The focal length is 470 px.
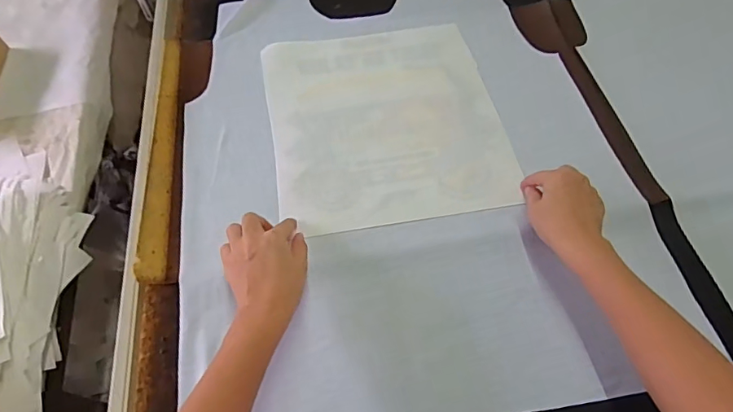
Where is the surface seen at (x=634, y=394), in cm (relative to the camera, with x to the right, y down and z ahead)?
(26.0, 18.3, 43.9)

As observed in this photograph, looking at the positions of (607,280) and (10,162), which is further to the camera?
(10,162)

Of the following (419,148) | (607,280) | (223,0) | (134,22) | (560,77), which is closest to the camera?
(607,280)

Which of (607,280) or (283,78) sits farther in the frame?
(283,78)

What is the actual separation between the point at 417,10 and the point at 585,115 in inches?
13.39

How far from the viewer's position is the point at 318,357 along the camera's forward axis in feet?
1.58

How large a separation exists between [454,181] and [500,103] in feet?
0.64

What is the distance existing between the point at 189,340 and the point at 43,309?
0.38 meters

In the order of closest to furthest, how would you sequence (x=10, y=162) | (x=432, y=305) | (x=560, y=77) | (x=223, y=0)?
(x=432, y=305) → (x=560, y=77) → (x=223, y=0) → (x=10, y=162)

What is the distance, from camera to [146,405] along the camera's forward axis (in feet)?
1.51

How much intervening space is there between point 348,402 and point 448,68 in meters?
0.49

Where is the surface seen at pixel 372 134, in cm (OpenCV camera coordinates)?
(0.9, -9.7, 64.0)

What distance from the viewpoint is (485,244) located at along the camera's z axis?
539 mm

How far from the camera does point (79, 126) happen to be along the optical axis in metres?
0.99

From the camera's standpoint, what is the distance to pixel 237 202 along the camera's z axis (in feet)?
1.93

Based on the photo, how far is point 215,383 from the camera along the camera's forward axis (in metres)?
0.35

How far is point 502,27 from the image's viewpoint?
0.76m

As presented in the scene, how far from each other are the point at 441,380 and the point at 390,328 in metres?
0.07

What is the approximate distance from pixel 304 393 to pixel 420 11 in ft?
2.08

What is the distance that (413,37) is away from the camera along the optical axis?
745 millimetres

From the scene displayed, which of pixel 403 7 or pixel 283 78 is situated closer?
pixel 283 78

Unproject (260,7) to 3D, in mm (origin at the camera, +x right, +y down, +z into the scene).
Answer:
(-176, -331, 802)

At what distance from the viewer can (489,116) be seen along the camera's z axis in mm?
652
